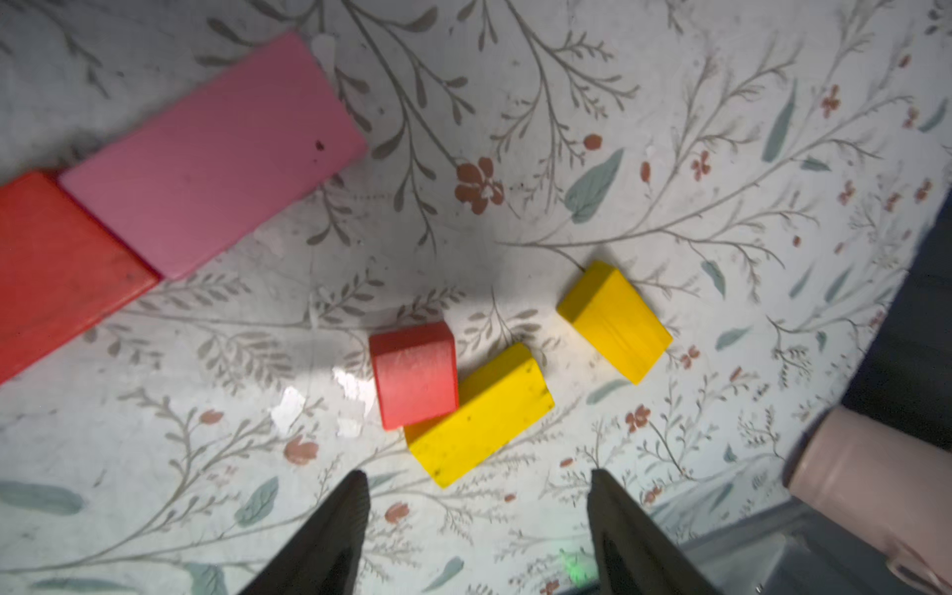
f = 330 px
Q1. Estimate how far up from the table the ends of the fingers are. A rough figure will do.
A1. 5 centimeters

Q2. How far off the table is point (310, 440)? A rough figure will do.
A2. 0 centimeters

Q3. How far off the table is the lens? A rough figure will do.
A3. 12 centimeters

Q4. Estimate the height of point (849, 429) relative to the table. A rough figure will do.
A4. 2 centimeters

